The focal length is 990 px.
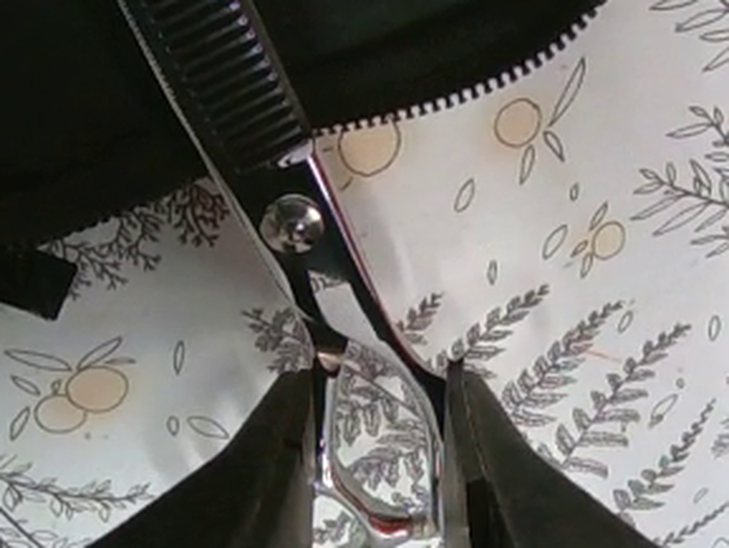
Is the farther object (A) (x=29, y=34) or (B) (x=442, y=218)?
(B) (x=442, y=218)

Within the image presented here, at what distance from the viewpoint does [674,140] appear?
0.17 meters

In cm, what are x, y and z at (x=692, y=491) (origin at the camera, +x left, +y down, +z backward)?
(-7.8, 5.2, -23.5)

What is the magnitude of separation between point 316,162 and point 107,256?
0.04 metres

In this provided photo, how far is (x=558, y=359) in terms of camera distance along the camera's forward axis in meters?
0.19

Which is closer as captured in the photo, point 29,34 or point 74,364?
point 29,34

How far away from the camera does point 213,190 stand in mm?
145

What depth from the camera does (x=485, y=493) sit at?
0.10m

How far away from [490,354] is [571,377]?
0.069 ft

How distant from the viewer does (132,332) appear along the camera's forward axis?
0.16m

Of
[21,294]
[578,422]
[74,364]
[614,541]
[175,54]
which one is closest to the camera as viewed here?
[614,541]

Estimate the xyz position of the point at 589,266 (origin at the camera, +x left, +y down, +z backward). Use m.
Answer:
(-0.040, -0.001, -0.177)

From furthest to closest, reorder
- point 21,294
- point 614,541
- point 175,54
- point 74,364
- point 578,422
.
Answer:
point 578,422 > point 74,364 > point 21,294 > point 175,54 > point 614,541

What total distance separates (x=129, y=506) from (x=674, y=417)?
0.12 m

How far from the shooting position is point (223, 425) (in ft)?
0.57

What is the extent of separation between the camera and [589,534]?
0.08 metres

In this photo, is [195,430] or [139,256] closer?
[139,256]

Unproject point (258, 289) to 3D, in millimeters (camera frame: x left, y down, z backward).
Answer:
(17, 2, -159)

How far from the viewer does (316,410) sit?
0.494 ft

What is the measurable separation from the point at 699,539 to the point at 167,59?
0.20 metres

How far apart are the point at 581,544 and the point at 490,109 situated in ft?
0.28

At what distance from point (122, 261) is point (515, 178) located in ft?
0.21

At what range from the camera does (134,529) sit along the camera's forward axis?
0.09 meters
